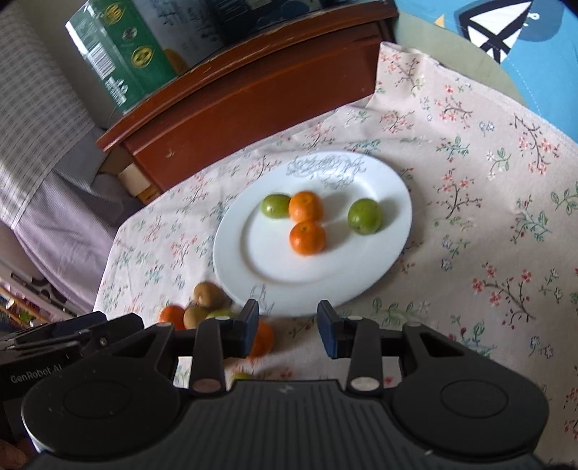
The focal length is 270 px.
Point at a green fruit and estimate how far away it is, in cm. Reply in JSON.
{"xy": [364, 216], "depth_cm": 21.1}
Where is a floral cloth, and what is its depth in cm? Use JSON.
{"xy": [486, 266], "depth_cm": 16.4}
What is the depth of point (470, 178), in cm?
21.8
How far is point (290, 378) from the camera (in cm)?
18.0
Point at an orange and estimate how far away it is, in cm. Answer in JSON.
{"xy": [306, 206], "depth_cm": 24.4}
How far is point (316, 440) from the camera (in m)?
0.040
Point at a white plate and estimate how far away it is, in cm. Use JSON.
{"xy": [257, 265], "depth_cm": 25.6}
